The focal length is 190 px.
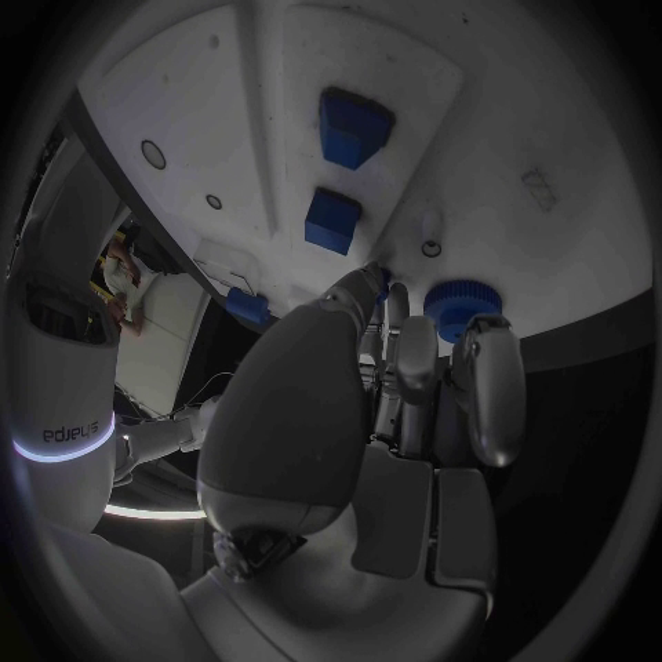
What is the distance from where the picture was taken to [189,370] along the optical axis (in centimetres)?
141.8

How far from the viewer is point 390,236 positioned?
10.0cm

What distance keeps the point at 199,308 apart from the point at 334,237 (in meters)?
2.010

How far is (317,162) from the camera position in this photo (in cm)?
6.5

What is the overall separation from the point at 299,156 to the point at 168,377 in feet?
6.932

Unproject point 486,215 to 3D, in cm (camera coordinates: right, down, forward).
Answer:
(7.0, -4.3, 6.4)

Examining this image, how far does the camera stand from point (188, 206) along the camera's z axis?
4.23 inches

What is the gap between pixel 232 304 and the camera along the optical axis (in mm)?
258

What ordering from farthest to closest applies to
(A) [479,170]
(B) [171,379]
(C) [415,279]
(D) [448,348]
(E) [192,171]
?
(B) [171,379]
(D) [448,348]
(C) [415,279]
(E) [192,171]
(A) [479,170]

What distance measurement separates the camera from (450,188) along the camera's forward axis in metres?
0.062

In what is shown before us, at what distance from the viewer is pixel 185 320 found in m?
1.499

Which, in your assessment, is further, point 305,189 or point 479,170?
point 305,189

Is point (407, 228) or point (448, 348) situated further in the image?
point (448, 348)

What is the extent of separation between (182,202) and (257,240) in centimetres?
6.8

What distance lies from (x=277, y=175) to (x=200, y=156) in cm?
4.5

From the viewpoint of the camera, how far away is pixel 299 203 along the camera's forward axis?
0.287 feet

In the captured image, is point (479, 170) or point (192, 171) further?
point (192, 171)

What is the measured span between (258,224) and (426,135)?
10.6 centimetres

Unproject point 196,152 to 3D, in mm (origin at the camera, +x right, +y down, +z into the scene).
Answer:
(-73, -76, 66)

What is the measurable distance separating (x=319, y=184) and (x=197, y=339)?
194.5 centimetres

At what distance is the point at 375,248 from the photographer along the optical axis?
4.46 inches

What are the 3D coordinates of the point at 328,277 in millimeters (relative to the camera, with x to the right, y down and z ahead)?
(-5, -36, 153)

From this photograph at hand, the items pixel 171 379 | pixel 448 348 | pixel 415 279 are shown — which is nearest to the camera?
pixel 415 279
